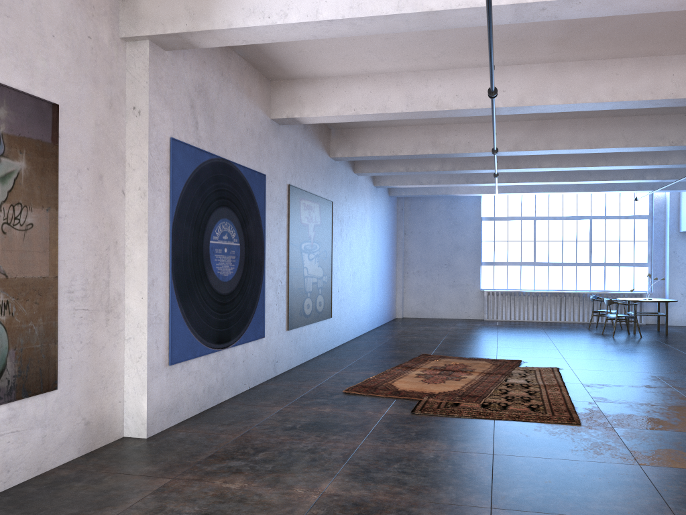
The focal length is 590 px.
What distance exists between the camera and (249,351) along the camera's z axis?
7317mm

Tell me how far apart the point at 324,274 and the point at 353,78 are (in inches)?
148

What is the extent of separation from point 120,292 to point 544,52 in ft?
17.1

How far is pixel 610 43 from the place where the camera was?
6.40 meters

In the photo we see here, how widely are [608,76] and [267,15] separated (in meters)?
4.23

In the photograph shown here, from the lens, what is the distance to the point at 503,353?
1030 cm

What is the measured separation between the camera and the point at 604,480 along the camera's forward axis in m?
4.12

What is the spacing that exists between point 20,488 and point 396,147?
7866 millimetres

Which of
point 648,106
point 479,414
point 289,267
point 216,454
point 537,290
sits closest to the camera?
point 216,454

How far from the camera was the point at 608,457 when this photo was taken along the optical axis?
4.62m

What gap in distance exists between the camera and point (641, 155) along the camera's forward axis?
1104 centimetres

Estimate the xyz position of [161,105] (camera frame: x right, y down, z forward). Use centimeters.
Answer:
(-163, -137, 547)

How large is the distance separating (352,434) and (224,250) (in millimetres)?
2552

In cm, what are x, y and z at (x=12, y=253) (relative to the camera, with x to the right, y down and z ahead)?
(-223, -3, 411)

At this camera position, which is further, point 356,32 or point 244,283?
point 244,283

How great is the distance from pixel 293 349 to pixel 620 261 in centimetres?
1138

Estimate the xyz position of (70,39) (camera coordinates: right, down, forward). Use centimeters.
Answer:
(-208, -166, 467)

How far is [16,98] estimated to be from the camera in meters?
4.15

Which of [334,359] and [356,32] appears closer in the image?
[356,32]

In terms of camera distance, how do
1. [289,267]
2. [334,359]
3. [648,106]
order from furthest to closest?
1. [334,359]
2. [289,267]
3. [648,106]

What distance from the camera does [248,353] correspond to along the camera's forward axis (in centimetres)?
729

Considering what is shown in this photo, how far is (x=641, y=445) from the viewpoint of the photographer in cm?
493

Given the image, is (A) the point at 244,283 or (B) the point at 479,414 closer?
(B) the point at 479,414
